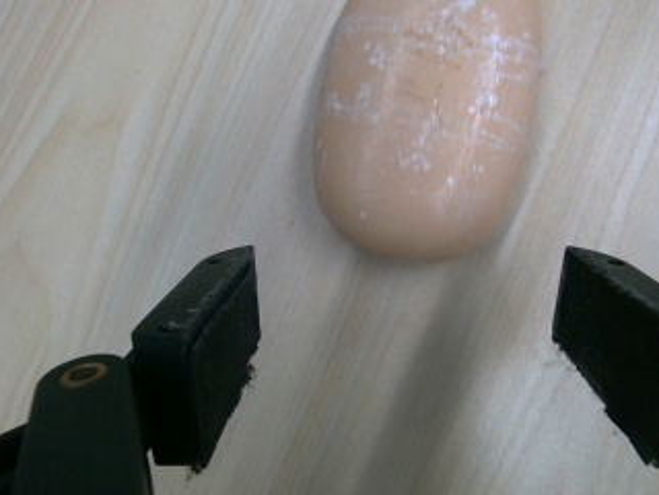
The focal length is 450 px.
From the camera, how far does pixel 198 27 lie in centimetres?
15.0

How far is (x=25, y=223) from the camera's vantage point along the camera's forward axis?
15.5cm

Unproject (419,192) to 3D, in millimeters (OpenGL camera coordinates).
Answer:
(22, 14, -110)

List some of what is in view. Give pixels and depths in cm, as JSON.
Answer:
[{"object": "light wooden table", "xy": [66, 133], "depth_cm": 15.5}]

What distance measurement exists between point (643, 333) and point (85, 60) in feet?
0.576

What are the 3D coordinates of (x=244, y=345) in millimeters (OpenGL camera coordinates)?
(-16, -19, -88)

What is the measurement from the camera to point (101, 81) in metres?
0.154

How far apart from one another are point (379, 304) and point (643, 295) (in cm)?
7.7

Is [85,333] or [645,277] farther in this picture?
[85,333]

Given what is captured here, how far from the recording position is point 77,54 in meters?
0.156

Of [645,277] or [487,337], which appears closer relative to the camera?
[645,277]

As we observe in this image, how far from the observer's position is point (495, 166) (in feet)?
0.360

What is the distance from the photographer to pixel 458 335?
5.19 inches

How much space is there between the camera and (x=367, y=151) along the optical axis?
4.42 inches

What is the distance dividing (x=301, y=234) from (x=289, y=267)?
1.1cm

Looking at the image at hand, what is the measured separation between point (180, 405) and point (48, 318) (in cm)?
10.8

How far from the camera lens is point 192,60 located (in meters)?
0.150
